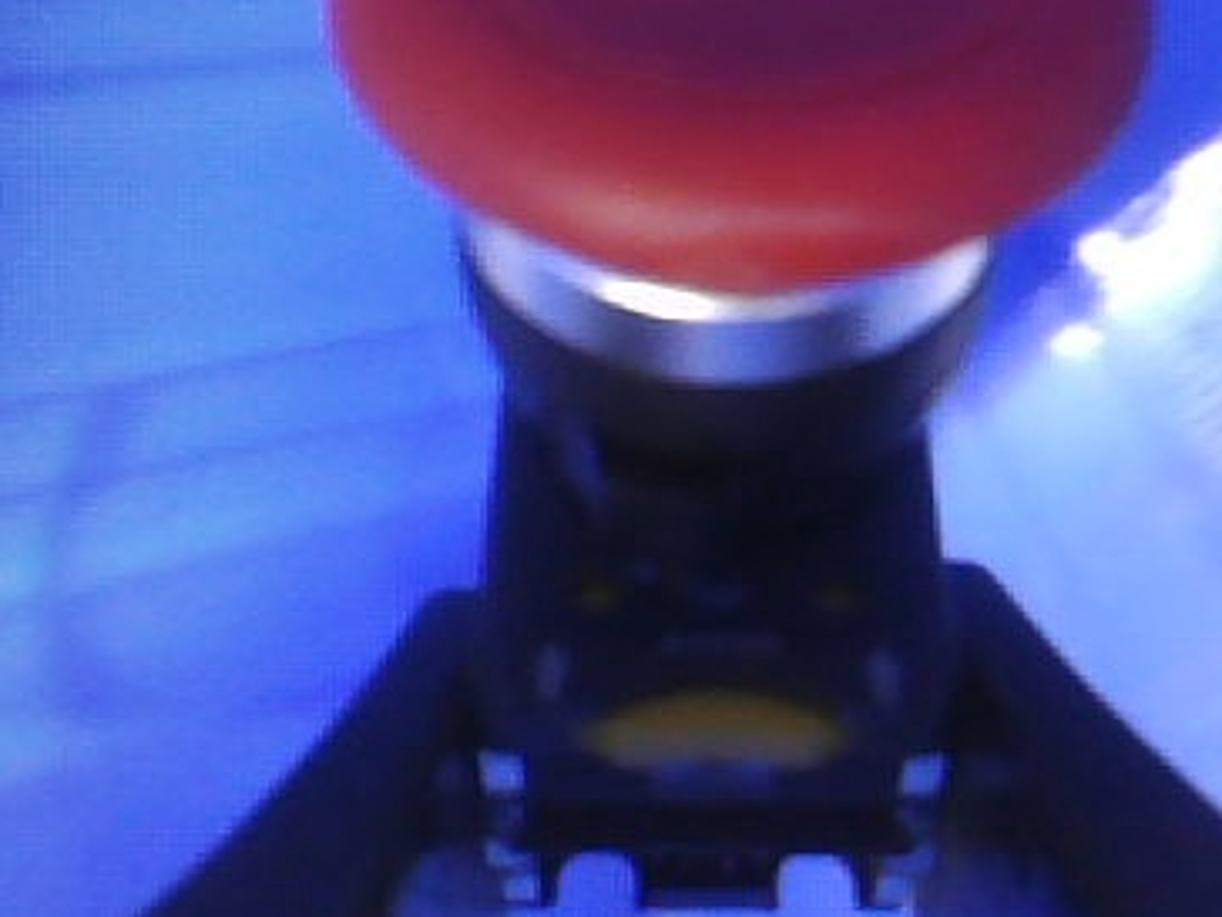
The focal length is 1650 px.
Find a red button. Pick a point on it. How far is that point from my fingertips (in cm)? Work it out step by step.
Where the fingertips would meet: at (720, 704), depth ≈ 11.7 cm
Red button: at (750, 5), depth ≈ 7.2 cm
Ahead = object depth − fingertip depth = 7.2 − 11.7 = -4.5 cm
Right of the fingertips ≈ 0.0 cm
Down from the fingertips ≈ -4.3 cm
Straight-line distance = √(ahead² + right² + down²) = √((-4.5)² + 0.0² + (-4.3)²) = 6.2 cm
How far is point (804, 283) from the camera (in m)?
0.070
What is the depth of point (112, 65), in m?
0.152
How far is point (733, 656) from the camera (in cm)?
9.0
